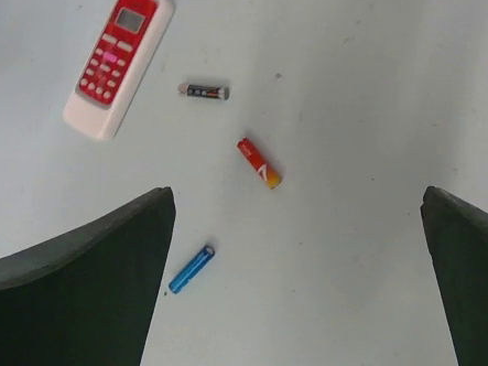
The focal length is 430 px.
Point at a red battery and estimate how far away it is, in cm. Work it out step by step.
Position in the image: (269, 175)
Endpoints: (241, 141), (277, 184)
Size in pixels = √((277 - 241)² + (184 - 141)²) = 56 px
Actual size ≈ 4.2 cm
Distance = focal length × actual size / size in pixels = 430 × 4.2 / 56 = 32.2 cm
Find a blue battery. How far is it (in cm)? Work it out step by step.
Position in the image: (205, 255)
Endpoints: (171, 290), (213, 248)
Size in pixels = √((213 - 171)² + (290 - 248)²) = 59 px
Actual size ≈ 4.7 cm
Distance = focal length × actual size / size in pixels = 430 × 4.7 / 59 = 34.3 cm
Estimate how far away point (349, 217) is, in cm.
29.4
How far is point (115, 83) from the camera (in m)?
0.354
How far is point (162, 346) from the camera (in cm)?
32.8
